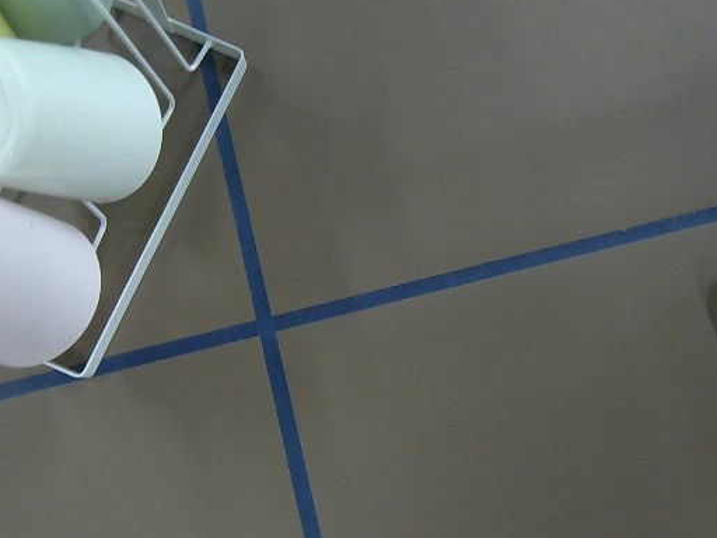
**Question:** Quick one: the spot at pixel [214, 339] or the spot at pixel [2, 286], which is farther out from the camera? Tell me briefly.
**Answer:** The spot at pixel [214, 339].

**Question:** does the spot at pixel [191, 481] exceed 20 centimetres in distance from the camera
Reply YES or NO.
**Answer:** YES

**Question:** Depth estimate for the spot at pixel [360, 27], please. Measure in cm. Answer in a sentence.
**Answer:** It's 44.3 centimetres away.

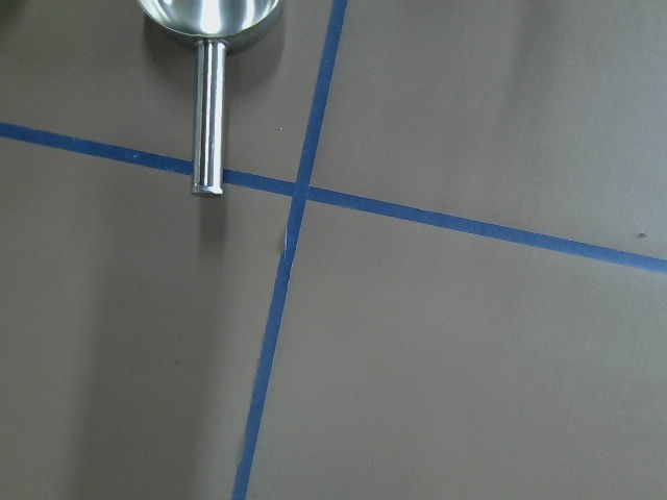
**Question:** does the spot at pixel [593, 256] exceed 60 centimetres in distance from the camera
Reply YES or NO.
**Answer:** NO

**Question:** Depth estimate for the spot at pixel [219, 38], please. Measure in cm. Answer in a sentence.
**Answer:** It's 29.2 centimetres away.

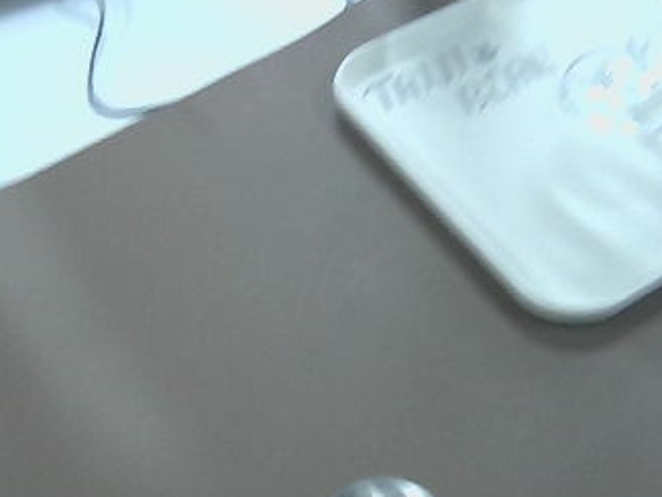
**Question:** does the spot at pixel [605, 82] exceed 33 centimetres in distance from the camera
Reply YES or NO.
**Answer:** YES

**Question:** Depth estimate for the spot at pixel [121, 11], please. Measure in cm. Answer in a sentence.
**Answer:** It's 80.5 centimetres away.

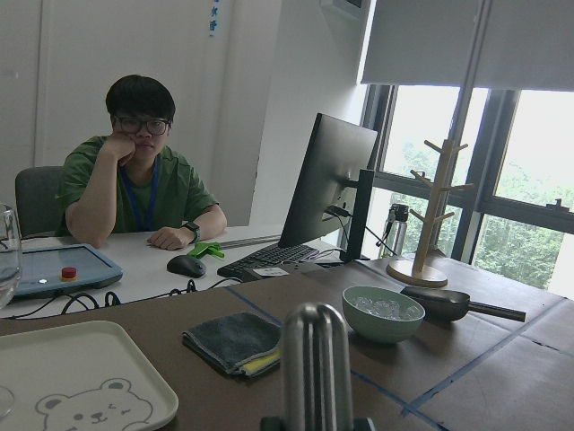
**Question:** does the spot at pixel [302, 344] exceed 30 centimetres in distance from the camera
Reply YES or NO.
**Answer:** NO

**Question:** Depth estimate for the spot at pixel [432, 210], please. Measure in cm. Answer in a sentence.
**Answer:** It's 103.7 centimetres away.

